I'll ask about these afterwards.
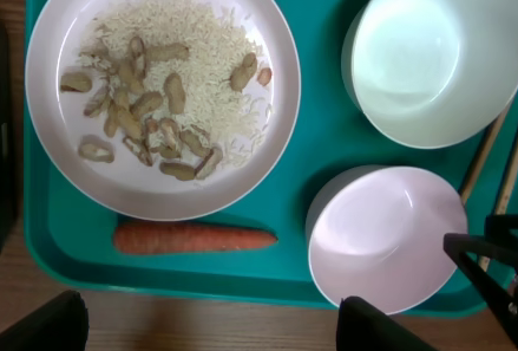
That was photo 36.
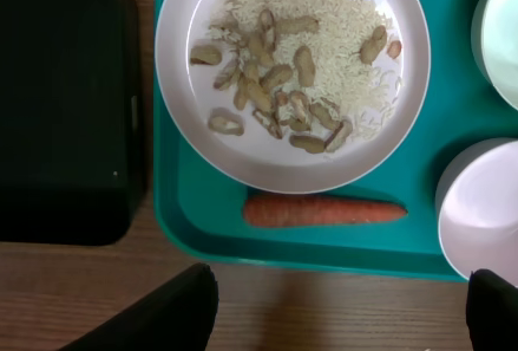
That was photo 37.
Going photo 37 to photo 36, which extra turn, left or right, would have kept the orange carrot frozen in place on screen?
left
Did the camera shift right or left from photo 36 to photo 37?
left
